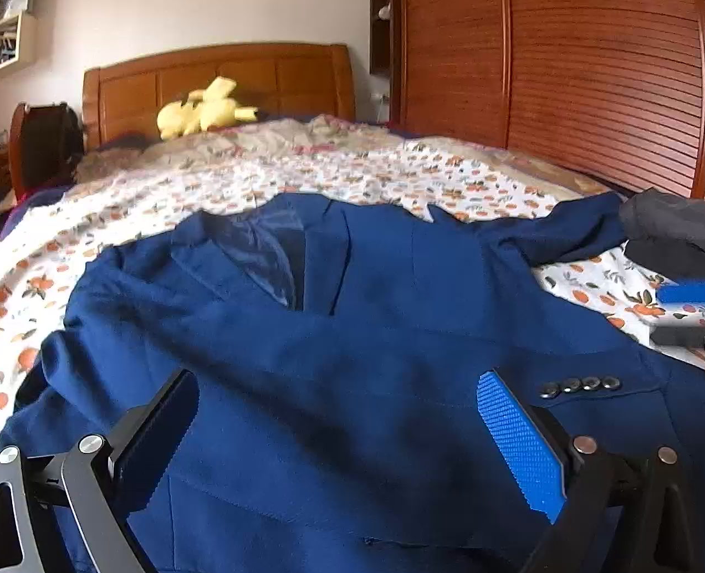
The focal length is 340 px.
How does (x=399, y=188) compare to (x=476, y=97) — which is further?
(x=476, y=97)

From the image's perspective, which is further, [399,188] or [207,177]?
[207,177]

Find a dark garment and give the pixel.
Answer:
(701,235)

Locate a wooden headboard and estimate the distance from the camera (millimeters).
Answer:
(255, 72), 1473 millimeters

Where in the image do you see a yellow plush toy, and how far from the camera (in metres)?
(205, 111), 1.294 metres

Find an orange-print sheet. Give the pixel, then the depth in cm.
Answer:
(451, 174), 72.3 cm

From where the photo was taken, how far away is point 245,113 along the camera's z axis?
1.33 meters

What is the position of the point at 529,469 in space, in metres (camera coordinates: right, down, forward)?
(0.047, 0.049, 0.072)

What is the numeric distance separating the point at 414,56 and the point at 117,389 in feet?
5.53

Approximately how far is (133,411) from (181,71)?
72.87 inches

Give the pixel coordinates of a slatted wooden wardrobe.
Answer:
[590,41]

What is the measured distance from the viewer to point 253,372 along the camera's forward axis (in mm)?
209

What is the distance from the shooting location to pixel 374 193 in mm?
612

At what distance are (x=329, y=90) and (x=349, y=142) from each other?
69.1 cm

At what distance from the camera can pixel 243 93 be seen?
1.48m

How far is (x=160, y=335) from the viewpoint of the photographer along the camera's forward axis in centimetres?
22.1

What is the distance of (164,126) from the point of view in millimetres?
1236

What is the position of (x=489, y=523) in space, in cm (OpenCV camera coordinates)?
(5.9, 10.1, 11.1)

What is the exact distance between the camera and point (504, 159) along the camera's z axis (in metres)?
0.73

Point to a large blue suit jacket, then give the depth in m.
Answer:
(352,346), 0.238 m

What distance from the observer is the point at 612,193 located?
1.570ft

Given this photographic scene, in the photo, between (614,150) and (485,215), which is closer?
(485,215)

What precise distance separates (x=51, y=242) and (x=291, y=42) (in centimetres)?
170.9
